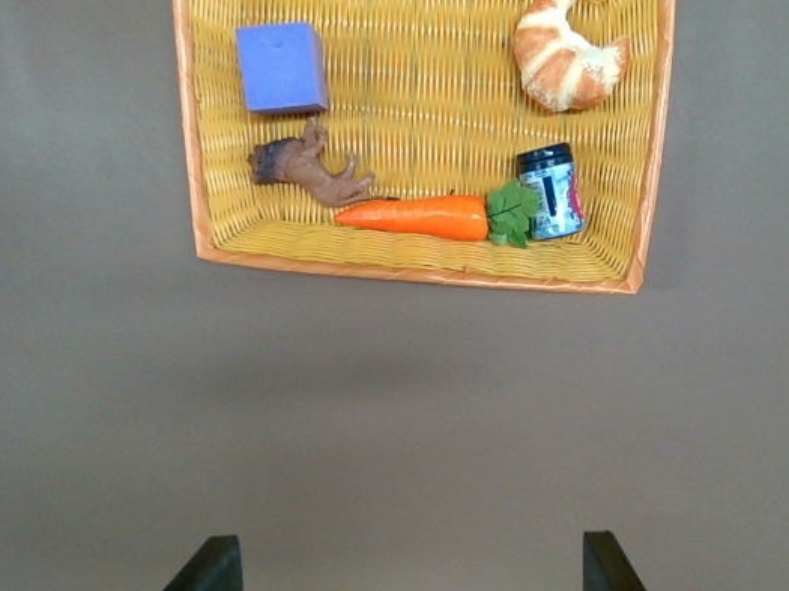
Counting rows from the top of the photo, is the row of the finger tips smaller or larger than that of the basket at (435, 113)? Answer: larger
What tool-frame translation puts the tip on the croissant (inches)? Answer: 4.4 right, 9.2 up, 13.4 forward
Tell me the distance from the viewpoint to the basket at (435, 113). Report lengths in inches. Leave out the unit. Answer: 20.9
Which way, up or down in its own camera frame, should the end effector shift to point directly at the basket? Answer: up
